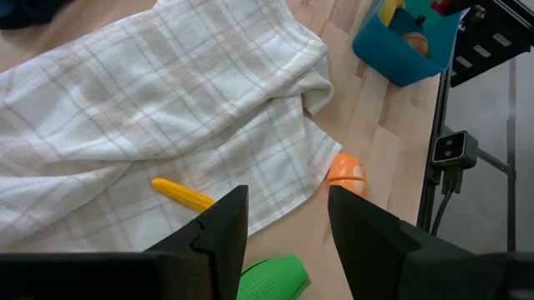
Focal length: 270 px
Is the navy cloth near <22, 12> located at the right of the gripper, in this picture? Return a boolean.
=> false
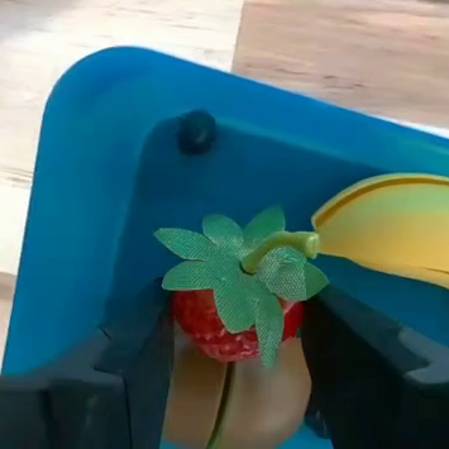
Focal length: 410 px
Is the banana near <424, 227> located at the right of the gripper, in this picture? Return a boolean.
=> true
